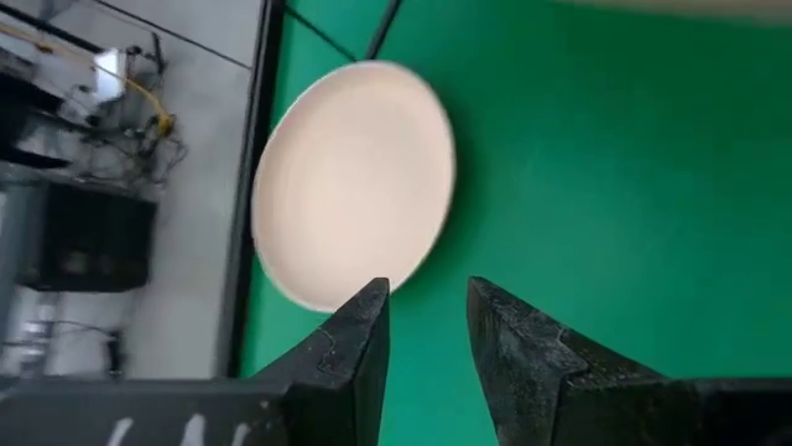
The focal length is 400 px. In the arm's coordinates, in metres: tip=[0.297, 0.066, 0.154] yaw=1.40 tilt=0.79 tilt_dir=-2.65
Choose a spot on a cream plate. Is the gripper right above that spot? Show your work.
Cream plate: at (353, 186)
Going straight down, the gripper lands at: (557, 313)
Gap right in the image ≈ -0.151 m
Gap up in the image ≈ 0.107 m
Image right, in the arm's axes = (cos(yaw), sin(yaw)) = (cos(1.40), sin(1.40)) = (0.170, 0.985)
Image up, in the arm's axes = (-sin(yaw), cos(yaw)) = (-0.985, 0.170)
Move = gap right * image right + gap up * image up = -0.151 * (0.170, 0.985) + 0.107 * (-0.985, 0.170) = (-0.131, -0.131) m
Target = tip + move = (0.297, 0.066) + (-0.131, -0.131) = (0.166, -0.065) m
Distance to move = sqrt((-0.131)^2 + (-0.131)^2) = 0.185 m
Lined up (within 0.02 m)? 0.185 >= 0.02, so no
